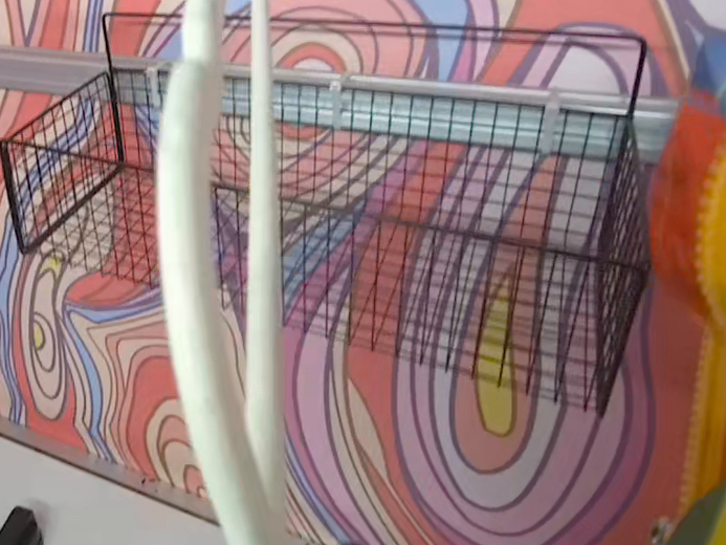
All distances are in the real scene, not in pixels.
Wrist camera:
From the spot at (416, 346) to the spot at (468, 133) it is 21 cm.
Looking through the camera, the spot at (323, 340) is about 68 cm away.
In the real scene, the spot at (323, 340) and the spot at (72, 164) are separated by 29 cm, point to point.
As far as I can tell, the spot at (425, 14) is 52 cm from the camera.
